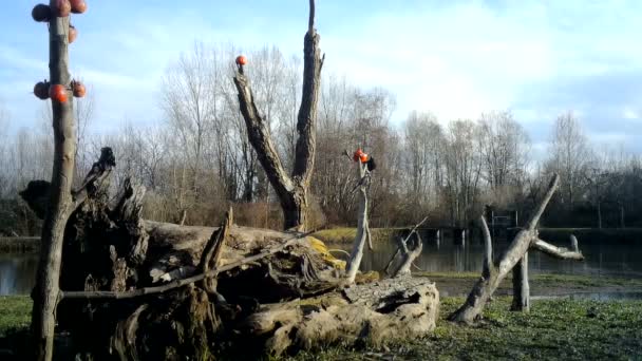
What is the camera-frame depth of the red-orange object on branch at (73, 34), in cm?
486.3
